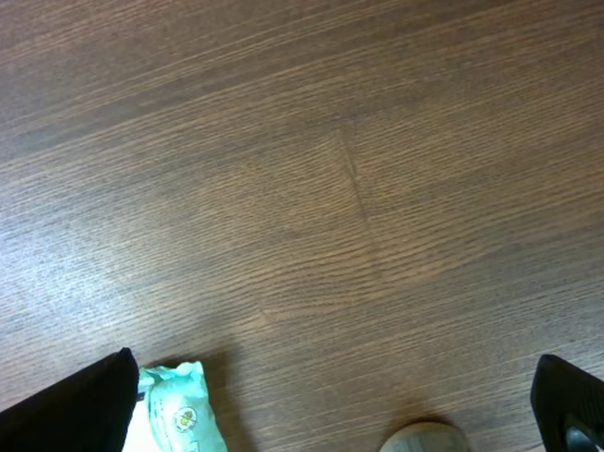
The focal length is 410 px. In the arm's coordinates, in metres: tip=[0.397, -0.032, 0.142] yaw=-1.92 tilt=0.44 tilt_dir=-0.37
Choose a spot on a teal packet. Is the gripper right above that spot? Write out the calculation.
Teal packet: pixel (185, 431)
Going straight down, the gripper lands at: (332, 285)
Gap right in the picture ≈ -0.077 m
Gap up in the picture ≈ -0.075 m
Picture right, in the arm's axes = (cos(yaw), sin(yaw)) = (cos(-1.92), sin(-1.92)) = (-0.342, -0.940)
Picture up, in the arm's axes = (-sin(yaw), cos(yaw)) = (0.940, -0.342)
Move = gap right · picture right + gap up · picture up = -0.077 · (-0.342, -0.940) + (-0.075) · (0.940, -0.342) = (-0.044, 0.098) m
New position = tip + move = (0.397, -0.032) + (-0.044, 0.098) = (0.353, 0.066) m
Length of the move = √((-0.044)² + 0.098²) = 0.107 m
Lined up (within 0.02 m)? 0.107 ≥ 0.02, so no
